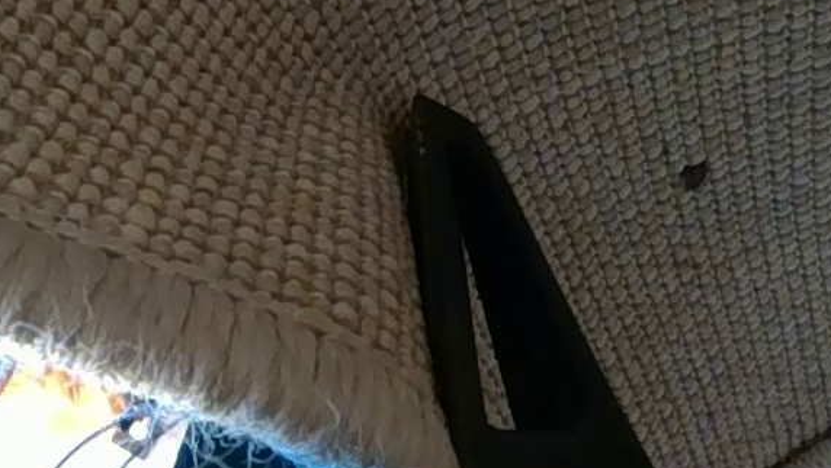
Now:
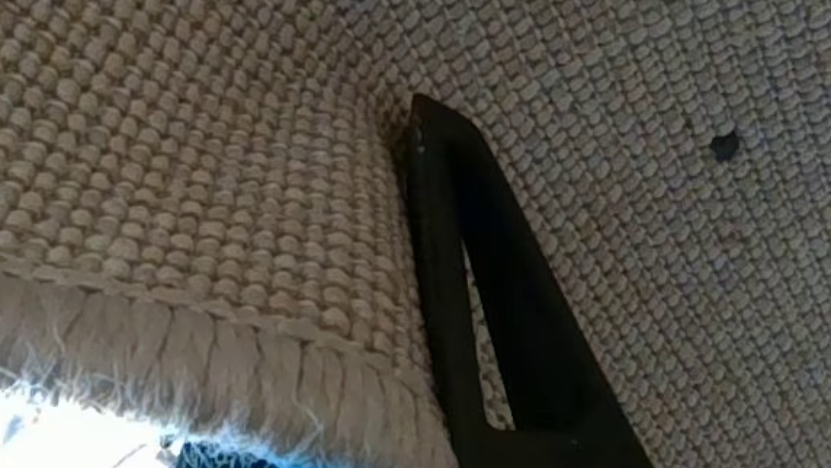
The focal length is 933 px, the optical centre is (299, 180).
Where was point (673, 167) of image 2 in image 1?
[645, 192]
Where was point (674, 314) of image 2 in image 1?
[627, 333]
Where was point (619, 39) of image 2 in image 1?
[619, 64]
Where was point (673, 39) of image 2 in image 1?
[667, 69]
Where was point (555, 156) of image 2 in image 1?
[543, 171]
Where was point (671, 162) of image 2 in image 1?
[645, 186]
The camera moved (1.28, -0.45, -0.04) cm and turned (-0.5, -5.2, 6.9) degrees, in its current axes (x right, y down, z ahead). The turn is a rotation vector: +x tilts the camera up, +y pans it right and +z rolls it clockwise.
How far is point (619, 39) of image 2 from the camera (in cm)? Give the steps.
In image 1: (619, 64)
Lens distortion: small
Corrected for the turn = (619, 64) rotated by (0.5, 5.2, -6.9) degrees = (700, 7)
Parallax in x = 700 − 619 = 81 px
Pixels from centre = 700 − 299 = 401 px
Depth = (focal length × move right − pixels from centre × move ahead) / parallax = (933 × 1.28 − 401 × (-0.04)) / 81 = (1194.24 − (-16.04)) / 81 = 1210.28 / 81 = 14.9 cm
